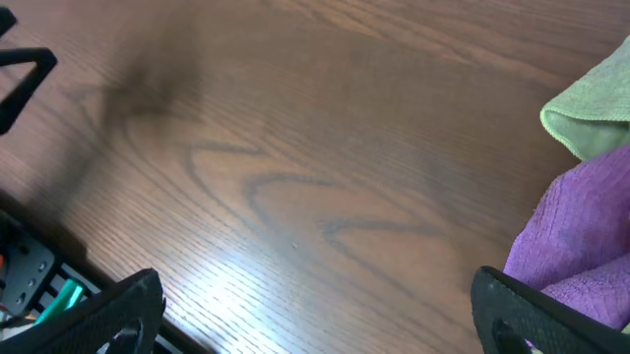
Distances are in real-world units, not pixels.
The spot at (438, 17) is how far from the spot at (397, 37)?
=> Best guess: 2.0 inches.
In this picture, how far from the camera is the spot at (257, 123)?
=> Maybe 14.5 inches.
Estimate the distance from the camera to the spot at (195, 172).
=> It's 14.5 inches away.
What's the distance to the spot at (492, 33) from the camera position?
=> It's about 13.5 inches away.
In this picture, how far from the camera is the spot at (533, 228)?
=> Roughly 10.8 inches from the viewpoint.
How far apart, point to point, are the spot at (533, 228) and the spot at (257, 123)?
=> I get 11.5 inches.
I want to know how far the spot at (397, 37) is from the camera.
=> 14.3 inches.
